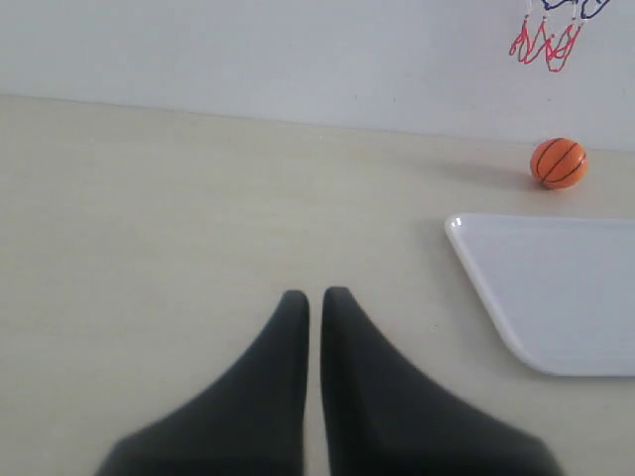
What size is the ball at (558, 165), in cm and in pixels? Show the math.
Real size ≈ 6.1 cm
Opposite edges: (558, 138), (558, 188)
Size in pixels = 188 - 138 = 50 px
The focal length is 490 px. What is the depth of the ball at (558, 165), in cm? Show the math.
Distance = focal length · real size / size in pixels = 490 · 6.1 / 50 = 59.8 cm
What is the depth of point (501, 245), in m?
0.482
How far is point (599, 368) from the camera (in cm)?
36.3
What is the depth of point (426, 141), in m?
0.704
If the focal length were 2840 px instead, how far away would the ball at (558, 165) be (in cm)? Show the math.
Distance = focal length · real size / size in pixels = 2840 · 6.1 / 50 = 346.5 cm
